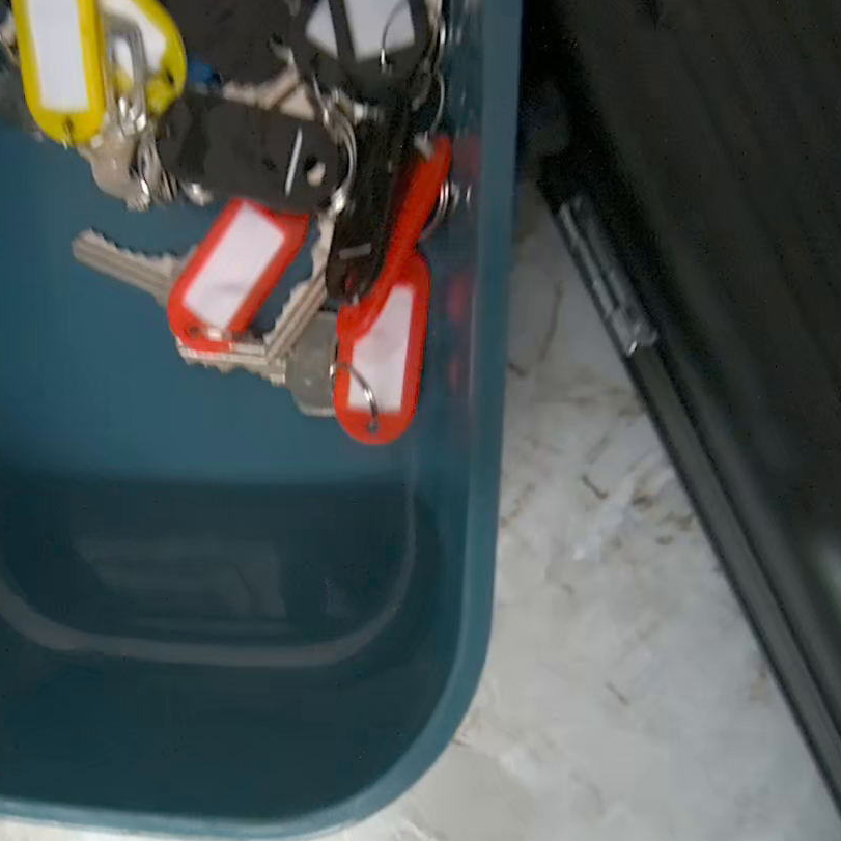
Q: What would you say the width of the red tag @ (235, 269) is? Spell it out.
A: one inch
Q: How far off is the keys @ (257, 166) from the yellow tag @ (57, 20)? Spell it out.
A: two inches
